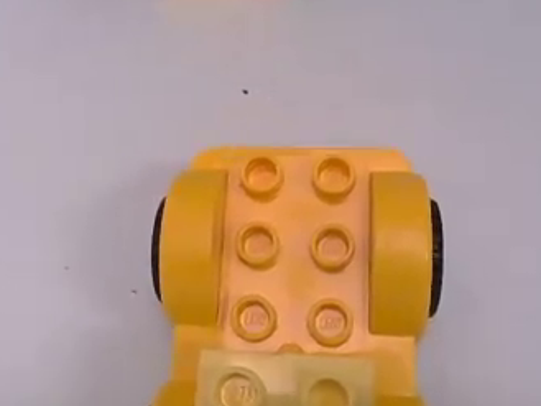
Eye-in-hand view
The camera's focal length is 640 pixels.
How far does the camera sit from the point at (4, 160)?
Around 7.0 in.
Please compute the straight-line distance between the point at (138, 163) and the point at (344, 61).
Around 2.5 in.
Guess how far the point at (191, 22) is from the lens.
Around 7.4 in.
